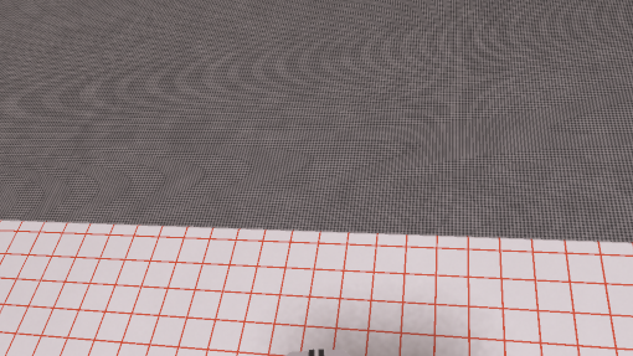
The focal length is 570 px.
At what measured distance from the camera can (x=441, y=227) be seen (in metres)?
1.334

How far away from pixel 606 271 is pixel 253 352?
0.196 meters

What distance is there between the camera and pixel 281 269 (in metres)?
0.344

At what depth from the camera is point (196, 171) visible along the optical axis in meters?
1.566

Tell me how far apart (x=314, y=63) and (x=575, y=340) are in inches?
60.10

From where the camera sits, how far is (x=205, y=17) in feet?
6.512

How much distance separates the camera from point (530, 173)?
1.383 m

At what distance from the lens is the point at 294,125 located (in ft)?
5.273

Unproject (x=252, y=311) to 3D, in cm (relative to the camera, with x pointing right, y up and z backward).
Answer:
(-3.7, -7.7, -33.0)

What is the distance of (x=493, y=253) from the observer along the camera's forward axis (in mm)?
327

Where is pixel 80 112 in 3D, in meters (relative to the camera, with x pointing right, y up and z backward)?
(-0.737, 0.205, -1.796)

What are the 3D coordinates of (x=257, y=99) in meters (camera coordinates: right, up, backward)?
(-0.174, 0.231, -1.696)

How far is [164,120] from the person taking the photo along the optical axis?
1.708 m

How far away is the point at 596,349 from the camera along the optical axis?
0.286 metres
